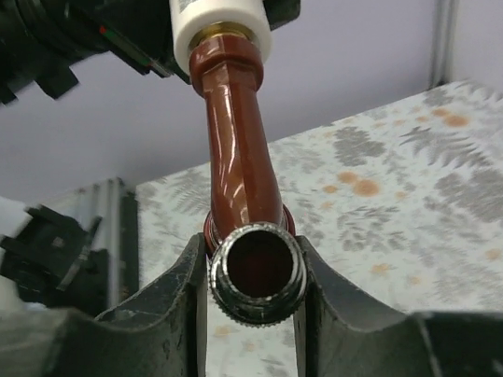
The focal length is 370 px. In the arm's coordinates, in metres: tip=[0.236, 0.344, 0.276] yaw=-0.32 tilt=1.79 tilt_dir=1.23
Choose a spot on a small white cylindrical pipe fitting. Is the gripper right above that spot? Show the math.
Small white cylindrical pipe fitting: at (204, 2)
Where the gripper would land: (252, 245)
Gap right in the picture ≈ -0.005 m
Gap up in the picture ≈ 0.034 m
Picture right, in the arm's axes = (cos(yaw), sin(yaw)) = (cos(-0.32), sin(-0.32)) = (0.949, -0.315)
Picture up, in the arm's axes = (-sin(yaw), cos(yaw)) = (0.315, 0.949)
Move = gap right × picture right + gap up × picture up = -0.005 × (0.949, -0.315) + 0.034 × (0.315, 0.949) = (0.006, 0.034) m
New position = tip + move = (0.236, 0.344) + (0.006, 0.034) = (0.242, 0.378) m
Length of the move = √(0.006² + 0.034²) = 0.035 m
Lined up (within 0.02 m)? 0.035 ≥ 0.02, so no
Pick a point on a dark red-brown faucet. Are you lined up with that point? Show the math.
Dark red-brown faucet: at (258, 277)
Where the gripper would land: (252, 245)
Gap right in the picture ≈ 0.006 m
Gap up in the picture ≈ -0.042 m
Picture right, in the arm's axes = (cos(yaw), sin(yaw)) = (cos(-0.32), sin(-0.32)) = (0.949, -0.315)
Picture up, in the arm's axes = (-sin(yaw), cos(yaw)) = (0.315, 0.949)
Move = gap right × picture right + gap up × picture up = 0.006 × (0.949, -0.315) + (-0.042) × (0.315, 0.949) = (-0.008, -0.042) m
New position = tip + move = (0.236, 0.344) + (-0.008, -0.042) = (0.228, 0.302) m
Length of the move = √((-0.008)² + (-0.042)²) = 0.043 m
Lined up (within 0.02 m)? 0.043 ≥ 0.02, so no
